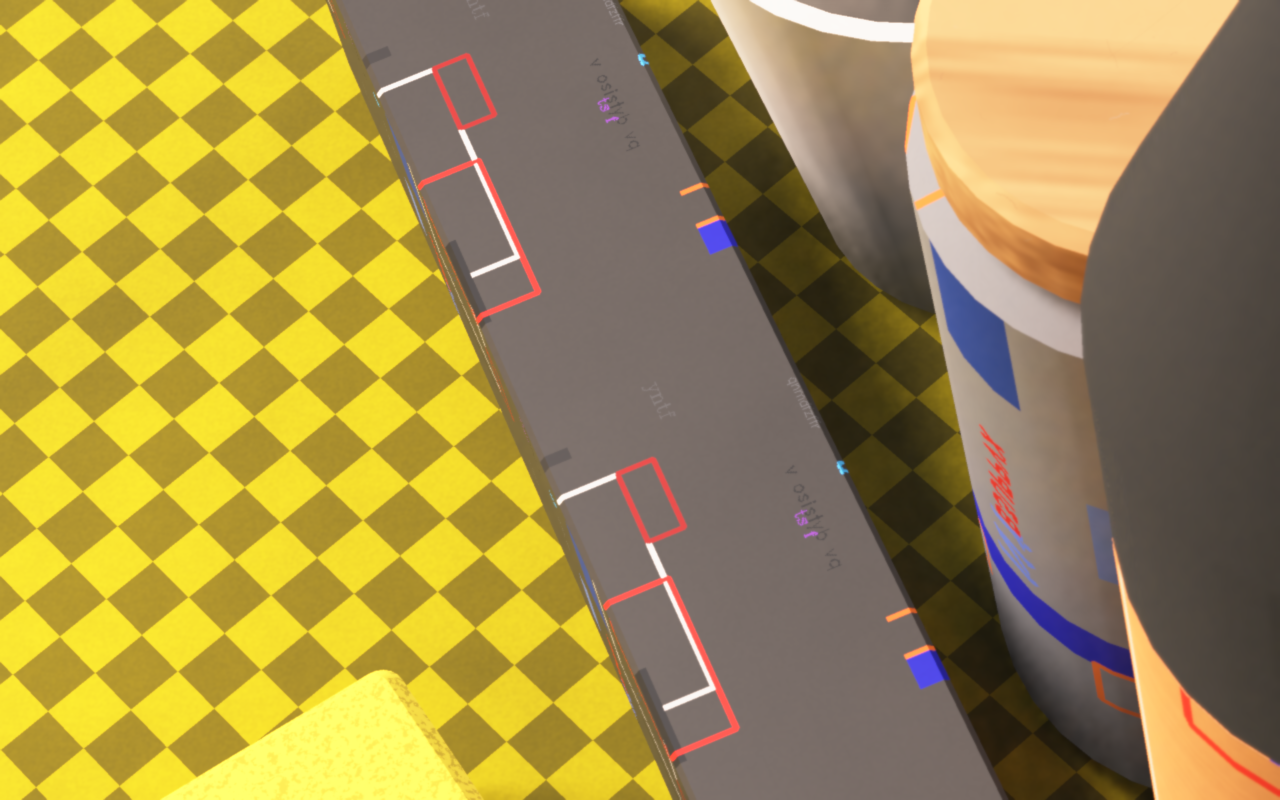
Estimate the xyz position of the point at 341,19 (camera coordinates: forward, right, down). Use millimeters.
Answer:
(702, -43, -55)

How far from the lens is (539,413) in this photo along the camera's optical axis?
649mm

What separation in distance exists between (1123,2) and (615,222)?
0.12 metres

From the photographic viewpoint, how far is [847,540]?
0.63 meters

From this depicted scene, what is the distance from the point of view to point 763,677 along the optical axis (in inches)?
24.43

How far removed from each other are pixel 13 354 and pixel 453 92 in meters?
0.09

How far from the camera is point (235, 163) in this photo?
2.434 ft

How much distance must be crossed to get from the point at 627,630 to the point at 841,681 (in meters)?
0.03

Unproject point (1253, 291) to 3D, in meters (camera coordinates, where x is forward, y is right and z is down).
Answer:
(0.442, 0.056, -0.010)

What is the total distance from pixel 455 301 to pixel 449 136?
4.1cm

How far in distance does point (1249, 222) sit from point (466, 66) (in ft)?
0.85

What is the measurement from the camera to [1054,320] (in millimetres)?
563

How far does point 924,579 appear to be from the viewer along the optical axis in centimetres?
68.1

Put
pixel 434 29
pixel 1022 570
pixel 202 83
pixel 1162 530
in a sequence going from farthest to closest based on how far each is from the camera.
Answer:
pixel 202 83 → pixel 434 29 → pixel 1022 570 → pixel 1162 530

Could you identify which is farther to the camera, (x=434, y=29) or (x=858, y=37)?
(x=434, y=29)

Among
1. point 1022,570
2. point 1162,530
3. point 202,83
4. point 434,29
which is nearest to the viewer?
point 1162,530

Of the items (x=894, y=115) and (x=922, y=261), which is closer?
(x=894, y=115)

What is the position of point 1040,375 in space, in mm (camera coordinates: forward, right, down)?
(572, 47, -3)

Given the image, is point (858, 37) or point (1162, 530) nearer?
point (1162, 530)

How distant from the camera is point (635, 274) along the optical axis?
658mm

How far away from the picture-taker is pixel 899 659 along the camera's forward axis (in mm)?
619

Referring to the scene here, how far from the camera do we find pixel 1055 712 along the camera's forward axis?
653mm

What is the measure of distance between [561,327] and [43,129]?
0.429 feet
